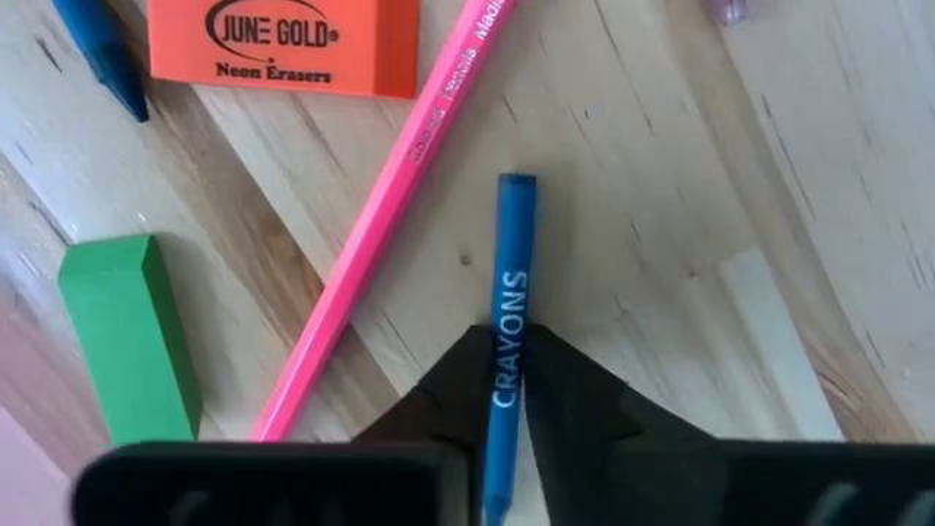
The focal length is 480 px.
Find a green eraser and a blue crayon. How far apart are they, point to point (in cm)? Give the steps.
Green eraser: pixel (129, 336), depth ≈ 10.3 cm
Blue crayon: pixel (507, 294), depth ≈ 9.3 cm
Gap in the image plane ≈ 8.3 cm
Depth gap = 10.3 - 9.3 = 1.0 cm
Straight-line distance = sqrt(gap in the image plane^2 + depth gap^2) = sqrt(8.3^2 + 1.0^2) = 8.4 cm
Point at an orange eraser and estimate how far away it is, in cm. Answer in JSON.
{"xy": [285, 46], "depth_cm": 8.4}
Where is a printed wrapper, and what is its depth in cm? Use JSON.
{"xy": [504, 383], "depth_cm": 9.7}
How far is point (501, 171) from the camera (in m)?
0.093
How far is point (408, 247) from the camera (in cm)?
9.8
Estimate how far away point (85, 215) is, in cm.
9.9
